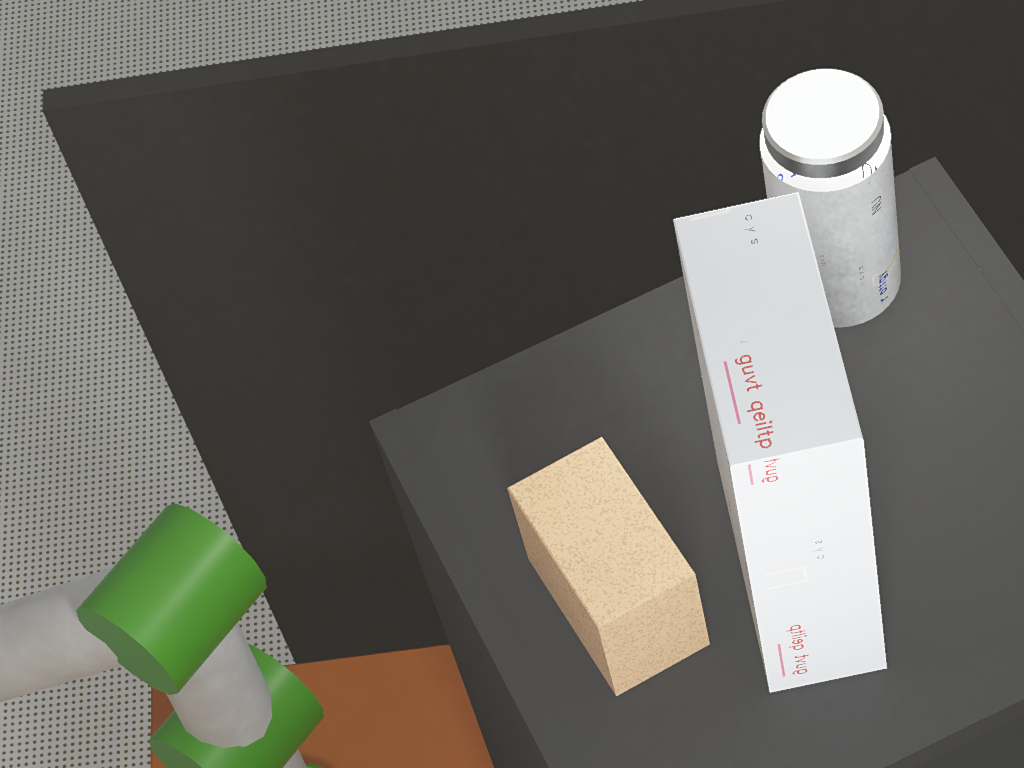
(1) When you look at this photo, can you tell me which of the two, the surface at x=372, y=93 or the box @ x=785, y=440, is positioned farther away from the camera that took it? Tell me briefly.
Solution: The surface at x=372, y=93 sits farther back.
(2) Report the depth value at the jar @ x=838, y=185. Measure in m. Tell me briefly.
Solution: 1.41 m, roughly.
(3) distance from camera to the surface at x=879, y=323? Measure in m. Tell me briefly.
Solution: The surface at x=879, y=323 sits about 1.52 m away.
(4) How much is the distance from the box @ x=785, y=440 to the jar @ x=838, y=185? Measure in m. Tell me briefly.
Solution: Just about 0.21 m.
